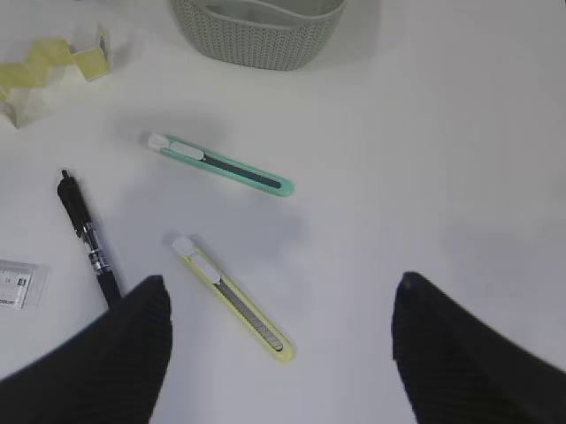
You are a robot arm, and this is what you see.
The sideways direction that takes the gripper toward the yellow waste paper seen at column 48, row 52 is left.
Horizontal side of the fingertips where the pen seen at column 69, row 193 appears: left
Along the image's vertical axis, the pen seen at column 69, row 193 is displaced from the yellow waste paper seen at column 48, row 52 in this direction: down.
